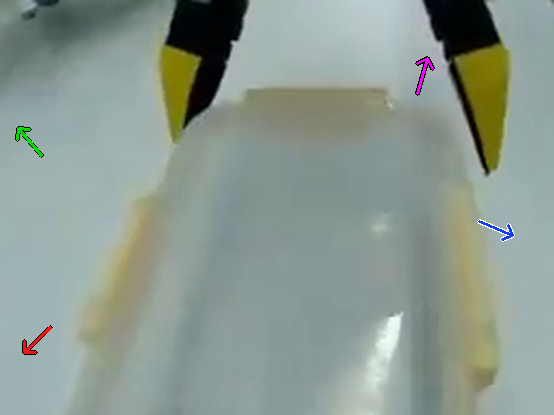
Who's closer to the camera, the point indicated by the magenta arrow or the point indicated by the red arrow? the point indicated by the red arrow
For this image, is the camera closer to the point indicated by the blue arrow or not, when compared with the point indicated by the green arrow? yes
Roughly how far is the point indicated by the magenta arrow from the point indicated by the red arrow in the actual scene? approximately 35.1 cm
